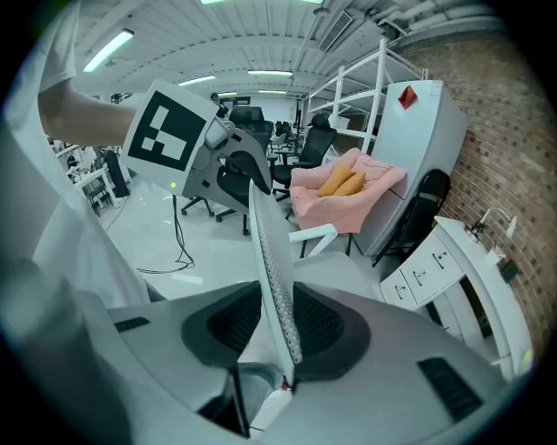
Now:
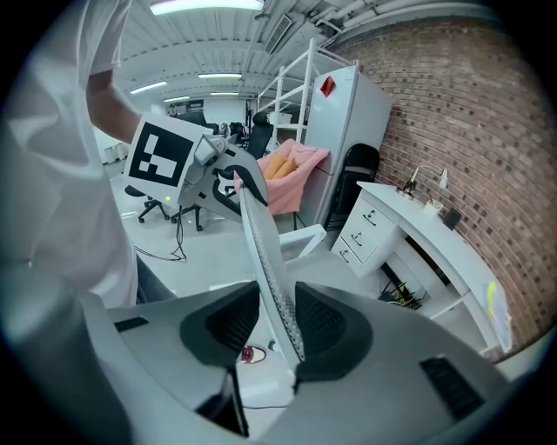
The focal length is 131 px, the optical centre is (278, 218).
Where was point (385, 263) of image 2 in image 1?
[431, 302]
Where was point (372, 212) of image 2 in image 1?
[443, 254]
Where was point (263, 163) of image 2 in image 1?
[323, 172]
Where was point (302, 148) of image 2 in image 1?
[371, 161]
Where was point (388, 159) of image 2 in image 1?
[457, 189]
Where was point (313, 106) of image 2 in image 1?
[387, 116]
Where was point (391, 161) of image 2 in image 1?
[460, 191]
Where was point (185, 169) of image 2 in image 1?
moved
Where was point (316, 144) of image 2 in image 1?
[388, 160]
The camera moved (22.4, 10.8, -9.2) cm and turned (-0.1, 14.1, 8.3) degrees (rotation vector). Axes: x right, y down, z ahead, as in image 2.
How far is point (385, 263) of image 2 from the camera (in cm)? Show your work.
Same point in image 1: (431, 302)
Lens distortion: too large to triangulate
Depth by eye ≈ 105.4 cm
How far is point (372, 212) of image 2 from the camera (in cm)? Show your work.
Same point in image 1: (443, 254)
Lens distortion: too large to triangulate
Depth by eye ≈ 72.7 cm
